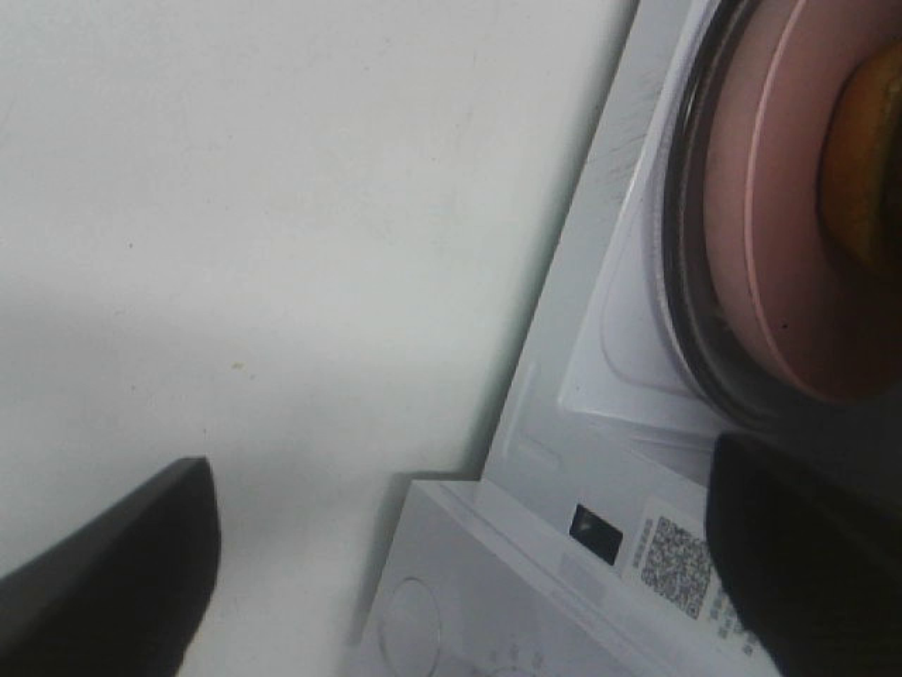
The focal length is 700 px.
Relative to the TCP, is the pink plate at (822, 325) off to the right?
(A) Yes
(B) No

A

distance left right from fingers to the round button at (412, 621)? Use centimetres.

1.3 cm left

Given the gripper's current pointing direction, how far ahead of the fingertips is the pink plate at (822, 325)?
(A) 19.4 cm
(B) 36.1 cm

A

